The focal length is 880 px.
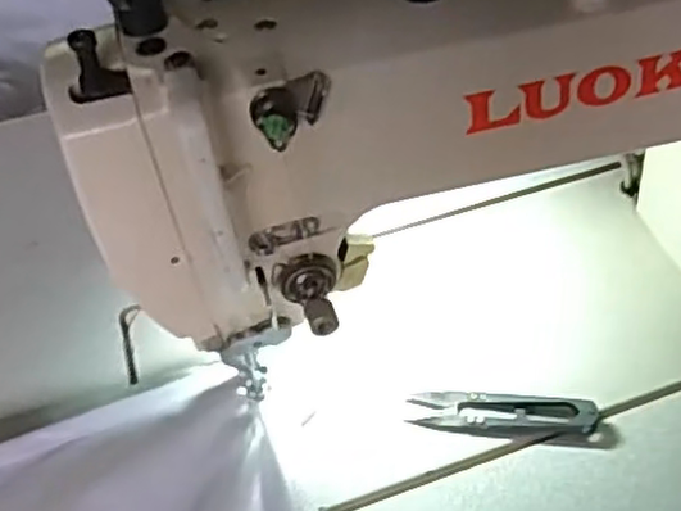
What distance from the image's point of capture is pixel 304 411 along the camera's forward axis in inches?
18.97

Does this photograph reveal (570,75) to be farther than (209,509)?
No

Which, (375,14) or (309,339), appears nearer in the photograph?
(375,14)

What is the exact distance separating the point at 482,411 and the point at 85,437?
210 millimetres

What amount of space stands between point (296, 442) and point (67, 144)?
206 mm

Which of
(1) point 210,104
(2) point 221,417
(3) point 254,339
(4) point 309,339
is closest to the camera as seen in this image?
(1) point 210,104

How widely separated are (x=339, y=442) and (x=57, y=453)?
145 mm

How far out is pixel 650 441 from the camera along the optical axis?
1.447ft

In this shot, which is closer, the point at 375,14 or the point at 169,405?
the point at 375,14

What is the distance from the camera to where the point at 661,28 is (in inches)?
13.61

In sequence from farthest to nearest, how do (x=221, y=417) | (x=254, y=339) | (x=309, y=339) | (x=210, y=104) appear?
1. (x=309, y=339)
2. (x=221, y=417)
3. (x=254, y=339)
4. (x=210, y=104)

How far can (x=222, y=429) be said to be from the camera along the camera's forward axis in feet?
1.560

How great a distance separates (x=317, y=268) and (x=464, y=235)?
0.697 ft

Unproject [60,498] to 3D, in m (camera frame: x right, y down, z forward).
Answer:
(-0.134, 0.119, 0.445)

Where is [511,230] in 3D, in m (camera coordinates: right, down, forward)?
(0.114, -0.016, 0.572)

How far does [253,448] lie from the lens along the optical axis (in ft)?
1.511

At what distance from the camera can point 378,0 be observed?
13.85 inches

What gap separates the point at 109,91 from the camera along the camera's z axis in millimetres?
333

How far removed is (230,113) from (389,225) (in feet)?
0.881

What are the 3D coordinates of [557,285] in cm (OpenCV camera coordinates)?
(14.0, 1.9, 54.9)

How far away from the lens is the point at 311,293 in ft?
1.240

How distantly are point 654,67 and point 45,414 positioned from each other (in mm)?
364

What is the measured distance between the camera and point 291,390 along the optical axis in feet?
1.627
